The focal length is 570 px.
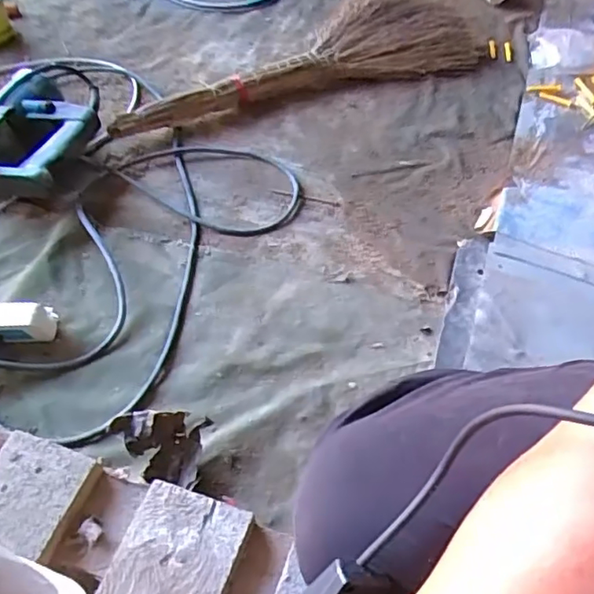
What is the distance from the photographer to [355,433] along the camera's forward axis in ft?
1.155

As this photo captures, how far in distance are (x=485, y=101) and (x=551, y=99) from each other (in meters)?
0.112

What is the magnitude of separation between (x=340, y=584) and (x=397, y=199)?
66.6cm

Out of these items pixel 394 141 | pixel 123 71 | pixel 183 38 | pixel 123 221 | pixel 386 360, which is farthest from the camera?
pixel 183 38

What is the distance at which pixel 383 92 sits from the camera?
1027mm

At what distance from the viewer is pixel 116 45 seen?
1135 mm

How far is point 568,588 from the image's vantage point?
0.222 meters

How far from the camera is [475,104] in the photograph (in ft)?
3.263

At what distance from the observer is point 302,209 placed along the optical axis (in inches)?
33.33

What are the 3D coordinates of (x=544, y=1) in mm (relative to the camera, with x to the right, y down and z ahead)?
(513, -612, 1175)

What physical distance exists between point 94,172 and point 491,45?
0.770 m

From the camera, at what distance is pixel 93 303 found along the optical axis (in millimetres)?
736

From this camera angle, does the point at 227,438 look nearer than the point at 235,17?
Yes

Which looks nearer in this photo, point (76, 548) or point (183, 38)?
point (76, 548)

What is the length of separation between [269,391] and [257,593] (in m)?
0.269

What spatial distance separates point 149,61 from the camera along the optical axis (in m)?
1.099

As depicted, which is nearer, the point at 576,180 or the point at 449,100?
the point at 576,180

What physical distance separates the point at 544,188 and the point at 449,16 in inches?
18.42

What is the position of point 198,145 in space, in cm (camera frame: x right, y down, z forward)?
(-15.7, -24.2, 92.2)

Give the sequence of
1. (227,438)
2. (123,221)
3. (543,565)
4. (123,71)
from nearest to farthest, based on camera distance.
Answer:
(543,565)
(227,438)
(123,221)
(123,71)

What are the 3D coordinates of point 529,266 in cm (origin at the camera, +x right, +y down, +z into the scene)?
(30.5, -4.0, 74.2)

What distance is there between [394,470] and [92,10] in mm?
1217

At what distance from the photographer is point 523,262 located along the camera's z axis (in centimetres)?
74.4
